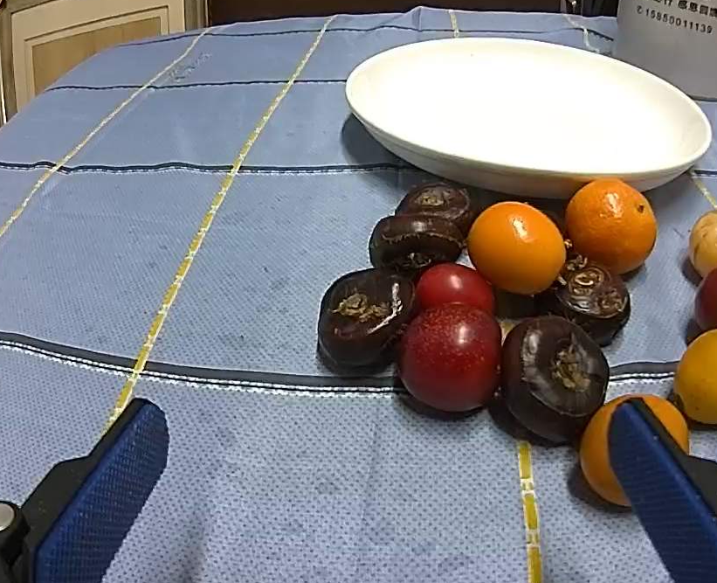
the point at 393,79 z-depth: 39 centimetres
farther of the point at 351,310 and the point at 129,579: the point at 351,310
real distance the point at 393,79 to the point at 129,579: 37 centimetres
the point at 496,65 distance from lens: 43 centimetres
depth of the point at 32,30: 108 centimetres
